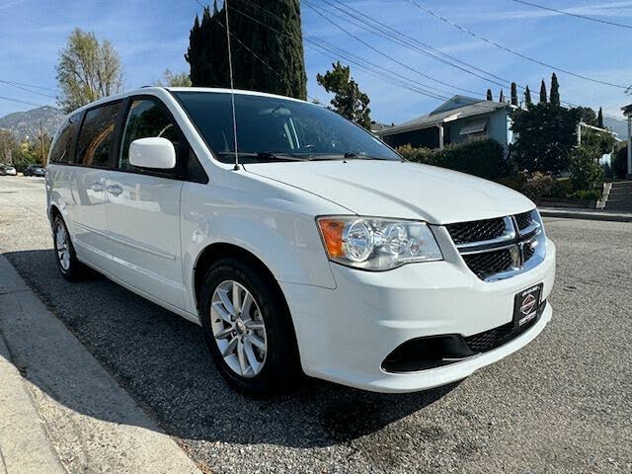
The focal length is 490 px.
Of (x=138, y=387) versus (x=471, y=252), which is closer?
(x=471, y=252)

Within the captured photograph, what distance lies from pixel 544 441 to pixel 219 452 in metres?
1.45

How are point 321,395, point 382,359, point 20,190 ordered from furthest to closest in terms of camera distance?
point 20,190, point 321,395, point 382,359

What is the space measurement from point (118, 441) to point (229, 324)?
753mm

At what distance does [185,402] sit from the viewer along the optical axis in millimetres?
2551

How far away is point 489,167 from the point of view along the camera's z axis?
60.5ft

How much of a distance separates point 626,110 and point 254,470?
2575cm

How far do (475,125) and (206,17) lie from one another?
15.6m

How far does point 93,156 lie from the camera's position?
413 centimetres

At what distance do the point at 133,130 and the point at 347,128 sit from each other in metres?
1.60

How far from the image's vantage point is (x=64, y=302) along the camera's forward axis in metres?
4.30

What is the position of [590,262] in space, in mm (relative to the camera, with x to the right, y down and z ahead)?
(3330, 306, 5898)

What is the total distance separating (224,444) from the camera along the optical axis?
219 centimetres

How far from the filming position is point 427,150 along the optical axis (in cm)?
2195

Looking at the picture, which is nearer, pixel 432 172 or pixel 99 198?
pixel 432 172

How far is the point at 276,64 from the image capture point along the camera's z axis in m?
23.3

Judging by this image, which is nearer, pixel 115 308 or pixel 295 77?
pixel 115 308

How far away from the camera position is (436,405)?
250 centimetres

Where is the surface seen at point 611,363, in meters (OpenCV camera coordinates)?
(1.80, 0.77, 2.96)

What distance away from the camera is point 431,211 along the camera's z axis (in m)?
2.20

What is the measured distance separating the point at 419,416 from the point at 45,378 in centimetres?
214

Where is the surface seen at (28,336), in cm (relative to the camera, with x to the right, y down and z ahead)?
(-207, 71, 349)

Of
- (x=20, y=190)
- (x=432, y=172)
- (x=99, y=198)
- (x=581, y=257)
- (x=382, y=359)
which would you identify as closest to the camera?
(x=382, y=359)
